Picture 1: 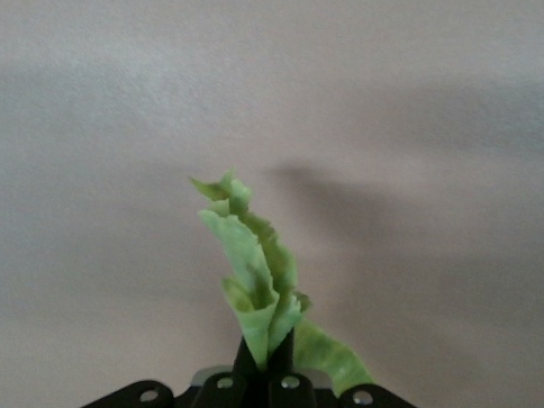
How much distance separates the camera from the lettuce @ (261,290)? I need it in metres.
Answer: The lettuce @ (261,290) has a depth from the camera of 0.144 meters.
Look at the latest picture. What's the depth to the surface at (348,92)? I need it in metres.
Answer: The camera is separated from the surface at (348,92) by 0.208 meters.
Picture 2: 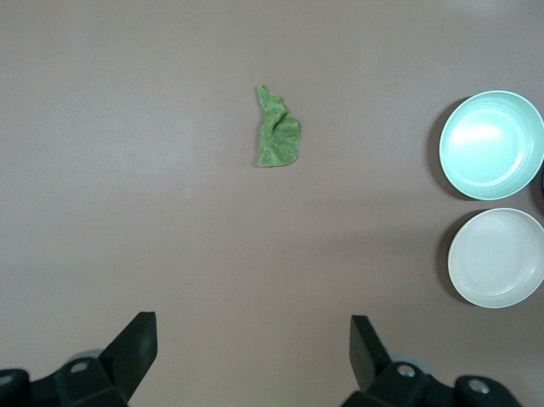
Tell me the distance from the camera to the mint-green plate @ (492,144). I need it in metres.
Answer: The mint-green plate @ (492,144) is at a depth of 0.614 meters.
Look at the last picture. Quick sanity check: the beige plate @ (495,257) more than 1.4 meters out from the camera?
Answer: no
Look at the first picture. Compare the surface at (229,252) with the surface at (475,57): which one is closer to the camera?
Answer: Of the surface at (229,252) and the surface at (475,57), the shallower in depth is the surface at (229,252).
